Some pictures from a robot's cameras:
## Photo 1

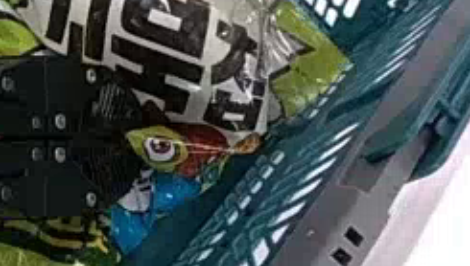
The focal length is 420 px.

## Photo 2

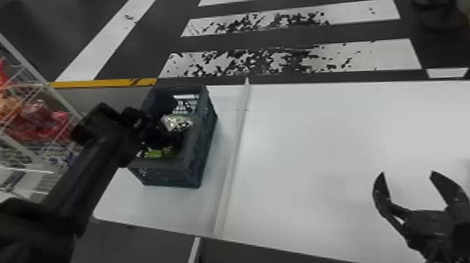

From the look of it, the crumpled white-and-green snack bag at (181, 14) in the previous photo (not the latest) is 0.224 m from the camera.
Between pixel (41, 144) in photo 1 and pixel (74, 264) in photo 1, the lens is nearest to pixel (41, 144) in photo 1.
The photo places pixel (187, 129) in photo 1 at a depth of 0.230 m.
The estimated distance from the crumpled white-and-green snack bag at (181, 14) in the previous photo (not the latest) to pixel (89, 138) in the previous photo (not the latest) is 0.084 m.
